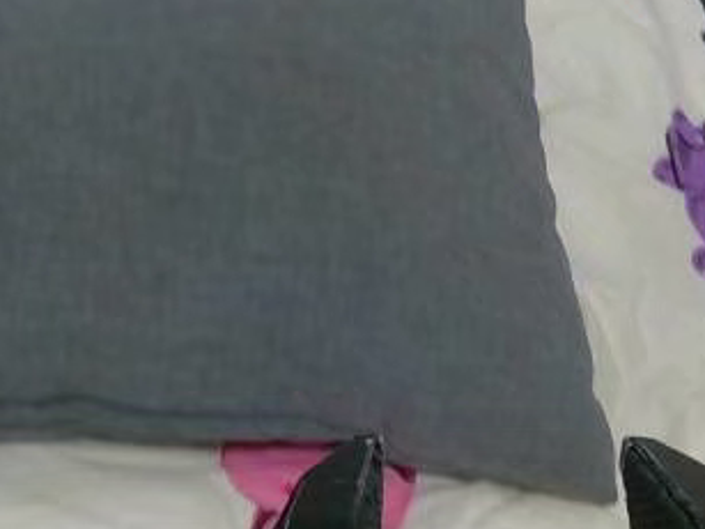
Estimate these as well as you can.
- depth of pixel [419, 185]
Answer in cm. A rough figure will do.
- 32 cm.
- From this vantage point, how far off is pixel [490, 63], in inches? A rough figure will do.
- 15 in.
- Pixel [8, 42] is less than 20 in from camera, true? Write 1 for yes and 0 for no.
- 1
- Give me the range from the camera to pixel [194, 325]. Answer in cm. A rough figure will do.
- 29 cm.
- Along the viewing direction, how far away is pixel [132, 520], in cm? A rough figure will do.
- 31 cm.
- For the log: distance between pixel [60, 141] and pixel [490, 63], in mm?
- 167 mm.
